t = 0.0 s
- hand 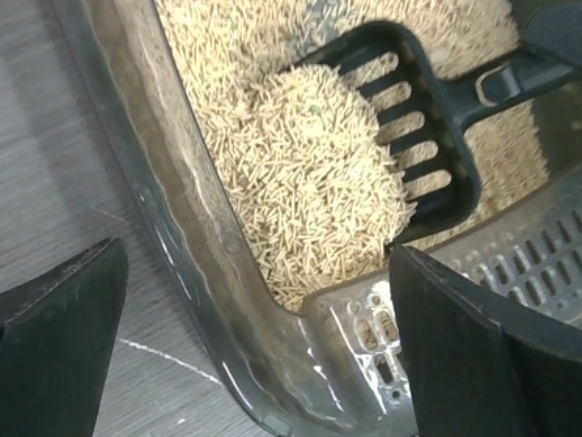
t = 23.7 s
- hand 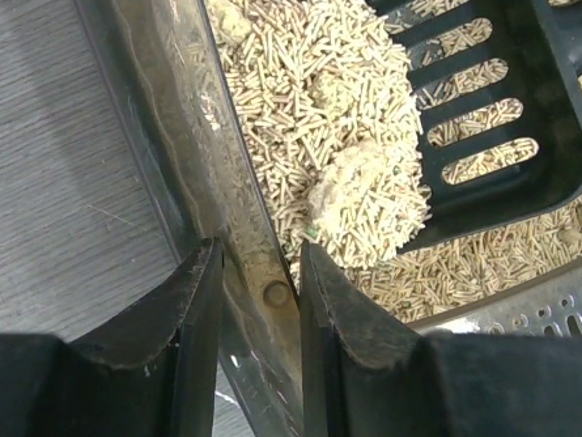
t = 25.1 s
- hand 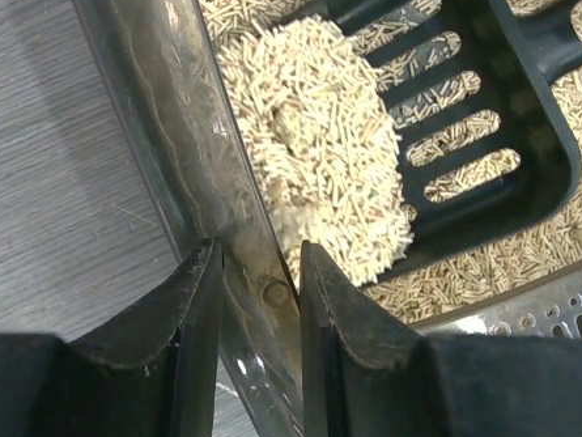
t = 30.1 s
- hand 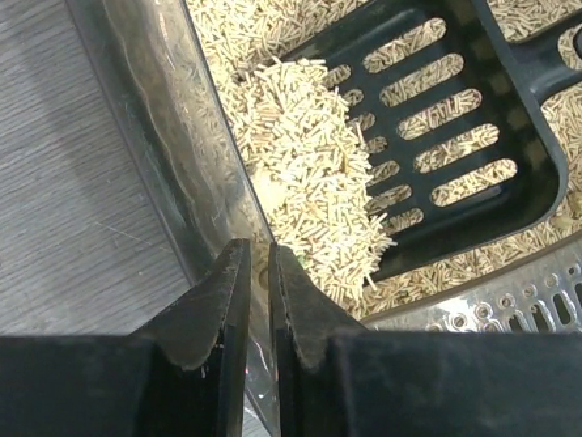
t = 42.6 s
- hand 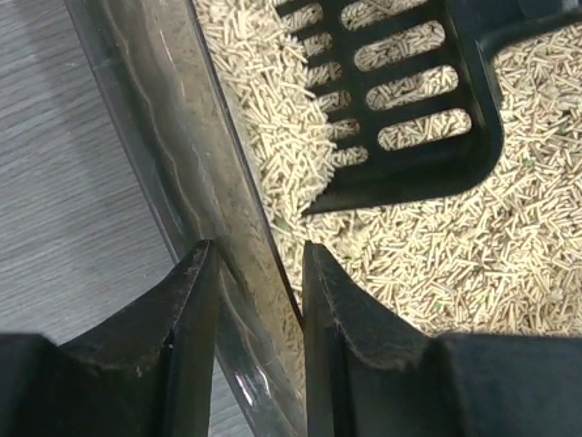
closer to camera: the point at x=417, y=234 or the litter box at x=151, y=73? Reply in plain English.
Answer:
Between the point at x=417, y=234 and the litter box at x=151, y=73, the one closer to the camera is the litter box at x=151, y=73.
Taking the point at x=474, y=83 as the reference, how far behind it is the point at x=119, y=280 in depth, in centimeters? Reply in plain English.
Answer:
Relative to the point at x=474, y=83, the point at x=119, y=280 is further back by 6.0cm.
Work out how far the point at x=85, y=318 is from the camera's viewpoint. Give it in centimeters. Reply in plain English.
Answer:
Along the camera's viewing axis, the point at x=85, y=318 is 21.6cm out.
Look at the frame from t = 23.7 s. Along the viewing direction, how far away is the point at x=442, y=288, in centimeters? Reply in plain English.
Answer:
In camera coordinates, the point at x=442, y=288 has a depth of 23.8cm.
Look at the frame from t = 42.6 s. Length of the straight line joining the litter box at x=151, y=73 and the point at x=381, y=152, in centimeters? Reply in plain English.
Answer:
The vector from the litter box at x=151, y=73 to the point at x=381, y=152 has a length of 9.9cm.
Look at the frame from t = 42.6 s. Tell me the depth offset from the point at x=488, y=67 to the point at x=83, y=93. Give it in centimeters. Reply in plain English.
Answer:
The point at x=83, y=93 is farther from the camera than the point at x=488, y=67 by 4.8cm.
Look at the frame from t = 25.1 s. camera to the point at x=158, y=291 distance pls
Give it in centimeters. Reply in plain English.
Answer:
Seen from the camera, the point at x=158, y=291 lies at a depth of 10.3cm.
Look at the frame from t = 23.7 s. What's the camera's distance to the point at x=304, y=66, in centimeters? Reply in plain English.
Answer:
By my estimate, the point at x=304, y=66 is 17.5cm from the camera.
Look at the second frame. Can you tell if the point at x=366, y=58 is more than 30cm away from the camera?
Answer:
No
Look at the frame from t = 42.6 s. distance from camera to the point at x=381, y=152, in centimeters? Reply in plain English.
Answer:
Along the camera's viewing axis, the point at x=381, y=152 is 19.7cm out.
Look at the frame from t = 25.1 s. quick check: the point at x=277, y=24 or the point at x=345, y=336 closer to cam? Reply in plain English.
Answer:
From the camera's viewpoint, the closer of the point at x=277, y=24 and the point at x=345, y=336 is the point at x=345, y=336.
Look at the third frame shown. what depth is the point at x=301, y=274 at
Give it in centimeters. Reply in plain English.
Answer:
Looking through the camera, the point at x=301, y=274 is about 12.7cm away.
